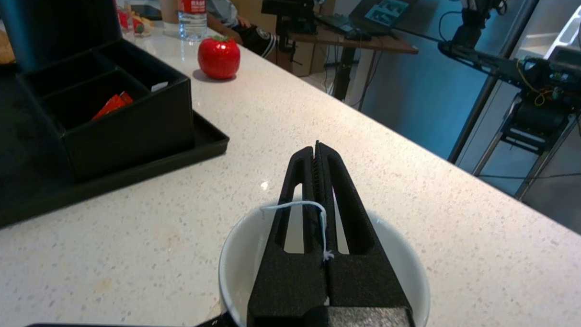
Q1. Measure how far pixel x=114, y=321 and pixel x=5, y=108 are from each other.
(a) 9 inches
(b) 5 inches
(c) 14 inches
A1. c

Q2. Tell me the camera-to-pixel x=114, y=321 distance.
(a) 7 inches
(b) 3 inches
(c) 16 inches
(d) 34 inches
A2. a

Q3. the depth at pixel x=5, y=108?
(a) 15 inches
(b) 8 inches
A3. a

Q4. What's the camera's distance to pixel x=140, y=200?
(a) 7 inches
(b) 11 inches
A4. b

